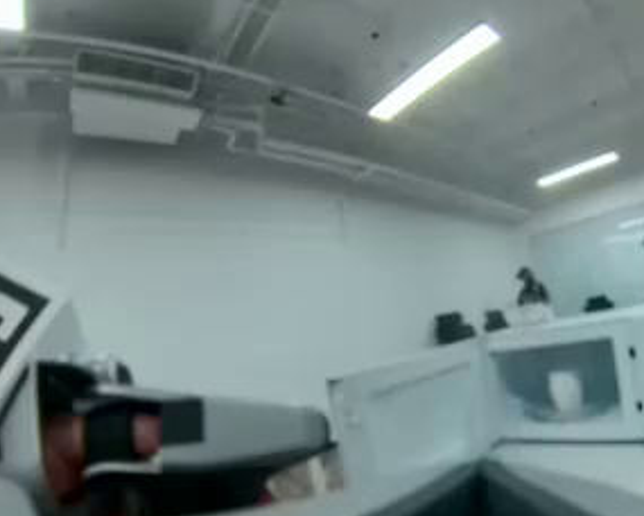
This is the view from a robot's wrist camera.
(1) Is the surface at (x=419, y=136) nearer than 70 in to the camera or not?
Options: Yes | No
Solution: No
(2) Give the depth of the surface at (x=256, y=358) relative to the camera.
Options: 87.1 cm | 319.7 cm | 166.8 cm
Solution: 319.7 cm
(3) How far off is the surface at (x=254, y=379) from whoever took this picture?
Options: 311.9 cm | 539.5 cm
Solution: 311.9 cm
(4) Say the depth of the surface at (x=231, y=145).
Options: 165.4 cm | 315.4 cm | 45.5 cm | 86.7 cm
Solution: 315.4 cm
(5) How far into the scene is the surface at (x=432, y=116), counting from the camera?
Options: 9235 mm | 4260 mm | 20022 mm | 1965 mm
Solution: 4260 mm
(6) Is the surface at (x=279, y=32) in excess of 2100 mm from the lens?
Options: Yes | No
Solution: Yes
